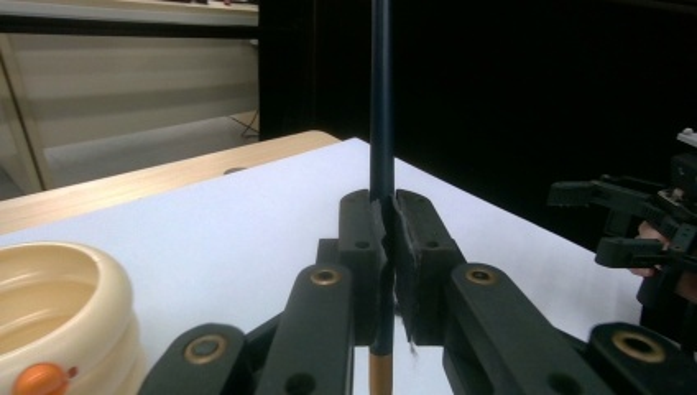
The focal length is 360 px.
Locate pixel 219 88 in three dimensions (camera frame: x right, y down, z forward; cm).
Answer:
(-62.1, -52.5, 170.5)

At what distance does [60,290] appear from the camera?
22.4 centimetres

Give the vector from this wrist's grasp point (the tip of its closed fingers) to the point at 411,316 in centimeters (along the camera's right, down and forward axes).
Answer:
(0.4, 1.9, -3.5)

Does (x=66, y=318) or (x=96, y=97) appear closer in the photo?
(x=66, y=318)

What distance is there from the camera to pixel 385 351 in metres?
0.091

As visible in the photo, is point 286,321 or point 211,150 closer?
point 286,321

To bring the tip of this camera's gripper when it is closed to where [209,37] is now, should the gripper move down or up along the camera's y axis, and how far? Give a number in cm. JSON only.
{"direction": "up", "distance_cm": 52.1}

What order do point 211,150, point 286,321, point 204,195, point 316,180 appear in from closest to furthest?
1. point 286,321
2. point 204,195
3. point 316,180
4. point 211,150

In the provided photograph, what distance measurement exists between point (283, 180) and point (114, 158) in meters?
1.419

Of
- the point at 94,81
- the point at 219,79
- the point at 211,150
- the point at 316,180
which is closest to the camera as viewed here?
the point at 316,180

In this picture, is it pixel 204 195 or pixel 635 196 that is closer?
pixel 635 196

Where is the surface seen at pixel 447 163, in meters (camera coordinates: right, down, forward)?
(0.335, -0.114, 1.206)

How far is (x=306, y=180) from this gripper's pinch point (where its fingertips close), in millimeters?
422

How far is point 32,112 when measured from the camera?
117.9 centimetres

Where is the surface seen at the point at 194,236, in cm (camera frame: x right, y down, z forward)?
(-16.5, 4.1, 38.1)

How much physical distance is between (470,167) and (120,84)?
4.353ft

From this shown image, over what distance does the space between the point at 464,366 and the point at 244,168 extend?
537 mm

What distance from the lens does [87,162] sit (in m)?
1.469

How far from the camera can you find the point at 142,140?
1.705m

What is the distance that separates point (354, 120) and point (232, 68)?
0.707 meters

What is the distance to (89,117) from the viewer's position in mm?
1317

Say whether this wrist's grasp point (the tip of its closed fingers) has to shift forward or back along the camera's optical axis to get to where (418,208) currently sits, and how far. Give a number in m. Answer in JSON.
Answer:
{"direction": "back", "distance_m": 0.025}

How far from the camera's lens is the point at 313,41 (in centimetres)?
143.5

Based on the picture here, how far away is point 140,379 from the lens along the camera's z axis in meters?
0.232

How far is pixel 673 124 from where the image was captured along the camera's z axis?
0.802 meters

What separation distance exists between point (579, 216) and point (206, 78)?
5.130 ft

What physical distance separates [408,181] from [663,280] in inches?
13.70
